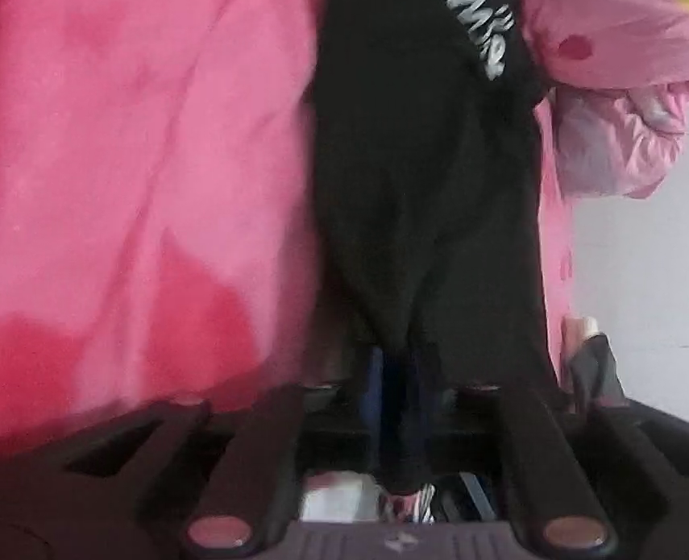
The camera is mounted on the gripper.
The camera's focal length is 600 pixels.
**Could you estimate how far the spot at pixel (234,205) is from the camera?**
Measured from the camera, the spot at pixel (234,205) is 16.6 cm away.

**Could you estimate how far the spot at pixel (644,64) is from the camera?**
Measured from the camera, the spot at pixel (644,64) is 69.9 cm away.

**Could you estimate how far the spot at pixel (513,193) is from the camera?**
Measured from the camera, the spot at pixel (513,193) is 43.7 cm away.

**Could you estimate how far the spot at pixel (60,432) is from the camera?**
Measured from the camera, the spot at pixel (60,432) is 10.0 cm away.

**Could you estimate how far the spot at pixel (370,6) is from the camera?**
Measured from the camera, the spot at pixel (370,6) is 24.2 cm away.

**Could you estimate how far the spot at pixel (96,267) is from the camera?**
Measured from the camera, the spot at pixel (96,267) is 11.2 cm away.

